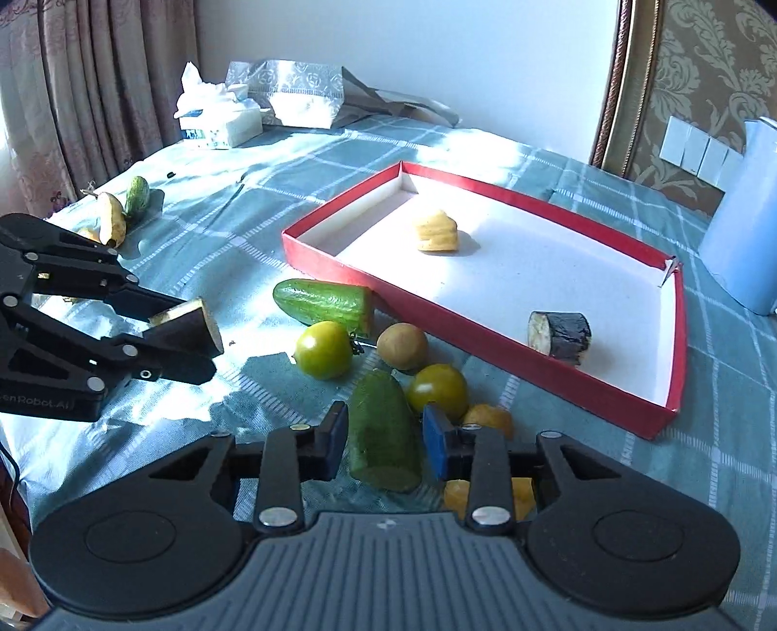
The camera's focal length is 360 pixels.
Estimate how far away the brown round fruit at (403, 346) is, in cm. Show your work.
Actual size ≈ 3.3 cm
Endpoints: (380, 335), (428, 358)
Size in the image = sqrt((428 - 380)^2 + (358 - 335)^2) = 53 px
Depth = focal length * actual size / size in the image = 360 * 3.3 / 53 = 22.4 cm
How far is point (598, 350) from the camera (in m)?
0.237
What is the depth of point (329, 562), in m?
0.045
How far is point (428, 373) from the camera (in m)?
0.196
